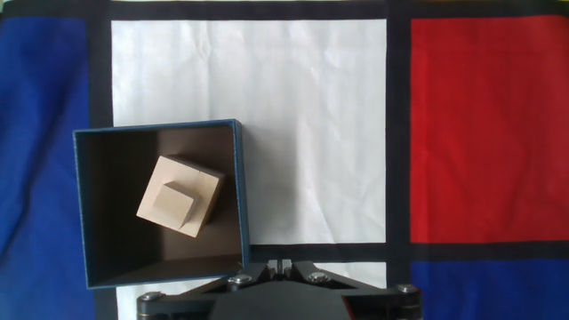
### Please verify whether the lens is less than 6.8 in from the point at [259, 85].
nope

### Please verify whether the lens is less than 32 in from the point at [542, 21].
yep

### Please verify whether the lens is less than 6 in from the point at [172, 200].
nope

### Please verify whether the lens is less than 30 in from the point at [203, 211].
yep

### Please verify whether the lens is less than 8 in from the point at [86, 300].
nope

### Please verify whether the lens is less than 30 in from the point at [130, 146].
yep

